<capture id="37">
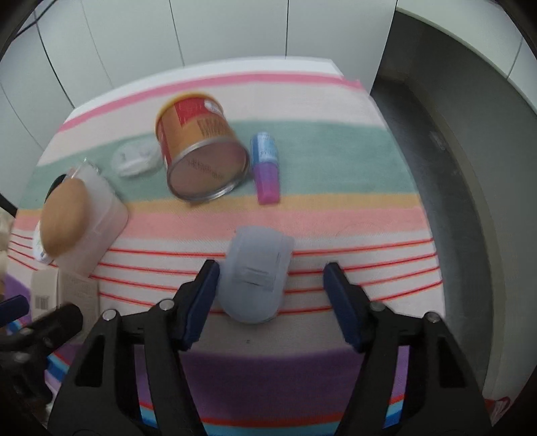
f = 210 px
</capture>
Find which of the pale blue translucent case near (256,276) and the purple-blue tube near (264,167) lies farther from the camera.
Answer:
purple-blue tube
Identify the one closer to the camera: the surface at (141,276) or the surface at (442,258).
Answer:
surface at (141,276)
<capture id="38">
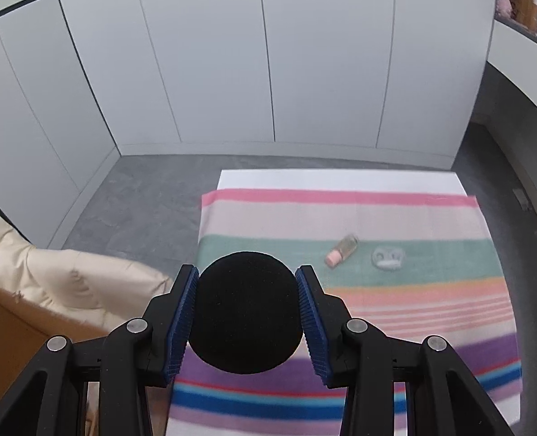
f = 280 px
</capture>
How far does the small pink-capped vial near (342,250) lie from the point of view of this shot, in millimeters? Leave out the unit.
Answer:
440
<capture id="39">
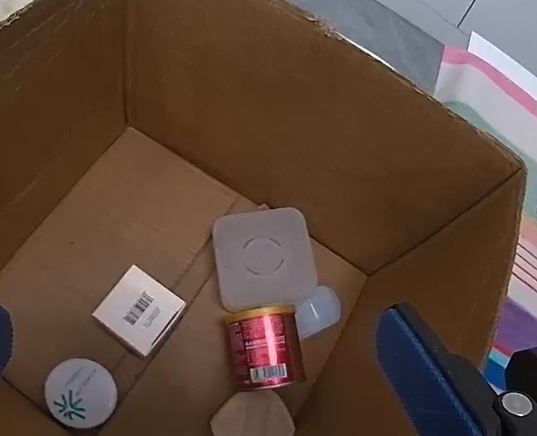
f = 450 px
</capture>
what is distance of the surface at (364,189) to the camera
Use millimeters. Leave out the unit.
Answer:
340
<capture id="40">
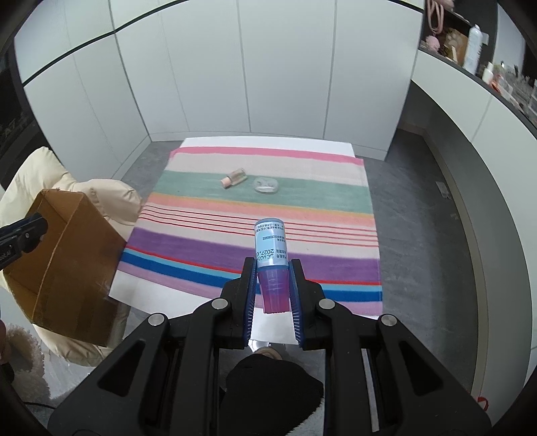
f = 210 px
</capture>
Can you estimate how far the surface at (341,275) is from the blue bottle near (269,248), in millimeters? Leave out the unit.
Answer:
285
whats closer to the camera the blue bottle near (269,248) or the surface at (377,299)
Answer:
blue bottle near (269,248)
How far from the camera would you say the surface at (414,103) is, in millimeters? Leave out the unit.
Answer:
1254
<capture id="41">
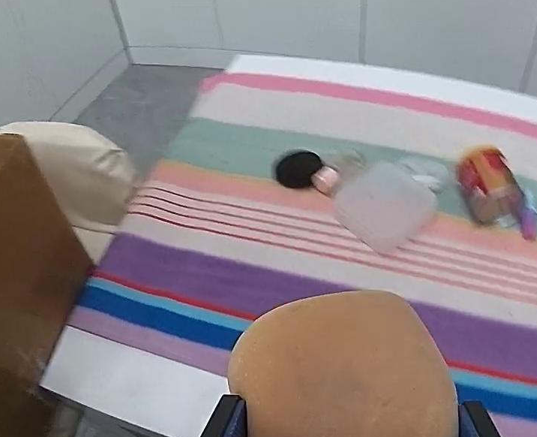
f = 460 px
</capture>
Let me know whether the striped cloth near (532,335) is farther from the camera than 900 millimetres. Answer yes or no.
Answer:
no
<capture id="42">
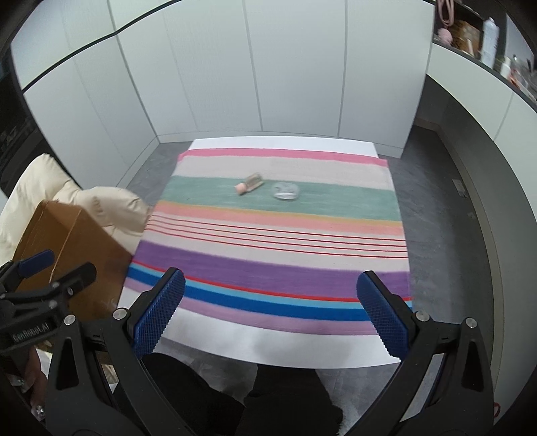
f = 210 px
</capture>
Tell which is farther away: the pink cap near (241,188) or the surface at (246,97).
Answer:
surface at (246,97)
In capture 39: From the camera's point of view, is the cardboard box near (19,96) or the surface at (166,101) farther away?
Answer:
surface at (166,101)
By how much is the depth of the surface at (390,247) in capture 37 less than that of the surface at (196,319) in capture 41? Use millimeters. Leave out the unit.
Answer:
278
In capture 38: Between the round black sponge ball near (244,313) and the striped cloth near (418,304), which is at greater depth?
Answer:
striped cloth
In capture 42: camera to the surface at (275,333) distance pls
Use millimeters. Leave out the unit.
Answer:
280
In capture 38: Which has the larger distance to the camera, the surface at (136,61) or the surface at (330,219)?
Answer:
surface at (136,61)
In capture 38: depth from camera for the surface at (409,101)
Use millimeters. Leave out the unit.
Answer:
979
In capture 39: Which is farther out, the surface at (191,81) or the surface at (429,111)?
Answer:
surface at (191,81)
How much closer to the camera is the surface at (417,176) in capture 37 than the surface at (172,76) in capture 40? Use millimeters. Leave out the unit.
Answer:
267
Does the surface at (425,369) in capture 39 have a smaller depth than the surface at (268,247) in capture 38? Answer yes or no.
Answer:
yes
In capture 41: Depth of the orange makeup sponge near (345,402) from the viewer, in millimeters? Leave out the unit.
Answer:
102
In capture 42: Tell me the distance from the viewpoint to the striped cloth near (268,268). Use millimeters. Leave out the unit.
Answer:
347
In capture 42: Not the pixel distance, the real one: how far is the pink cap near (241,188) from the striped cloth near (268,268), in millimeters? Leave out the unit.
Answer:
182
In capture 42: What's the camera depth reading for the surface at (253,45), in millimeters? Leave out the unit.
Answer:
792
